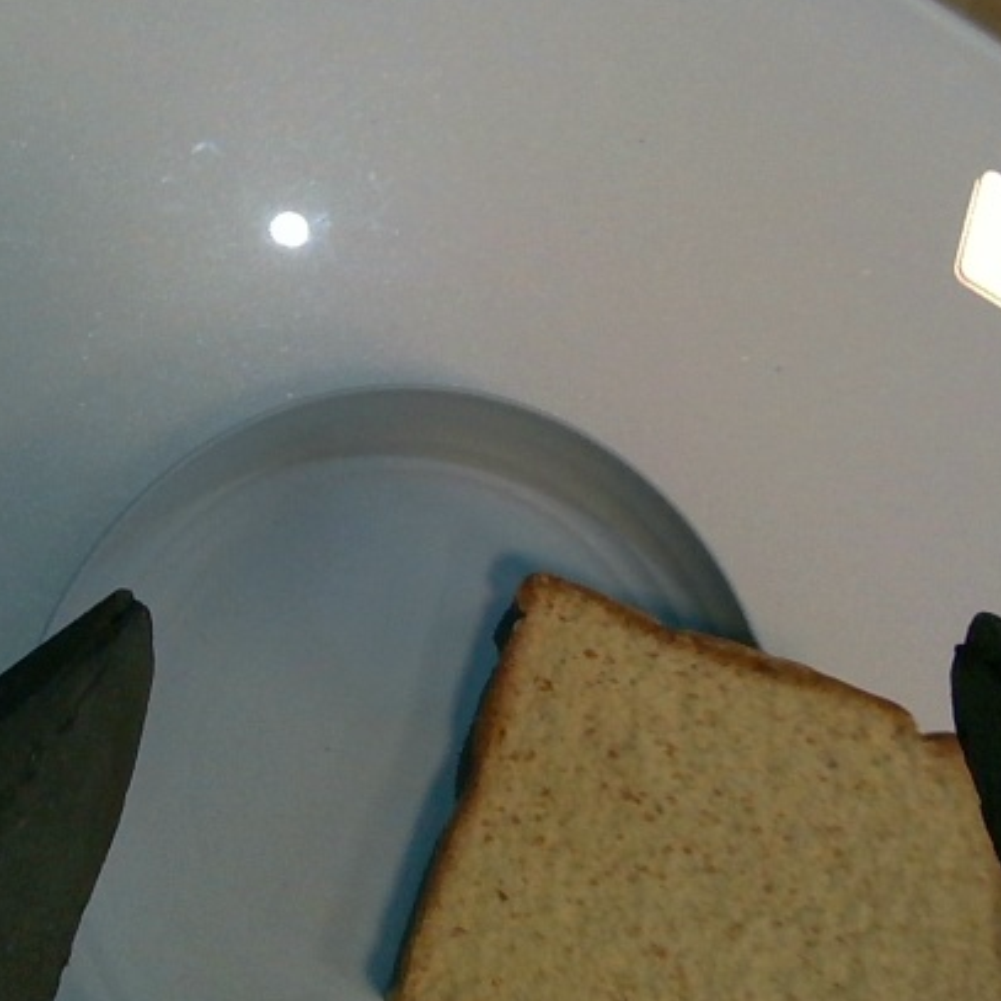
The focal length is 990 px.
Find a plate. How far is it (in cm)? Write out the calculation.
Pixel: (291, 564)
Endpoints: (91, 915), (579, 436)
Span in the image = √((579 − 91)² + (915 − 436)²) = 684 px
True span ≈ 17.8 cm
Depth = focal length × true span / span in the image = 990 × 17.8 / 684 = 25.8 cm
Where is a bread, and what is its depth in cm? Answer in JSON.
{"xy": [719, 834], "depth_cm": 24.6}
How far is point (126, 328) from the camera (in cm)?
28.6
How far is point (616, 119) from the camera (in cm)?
36.9
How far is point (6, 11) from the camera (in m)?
0.311
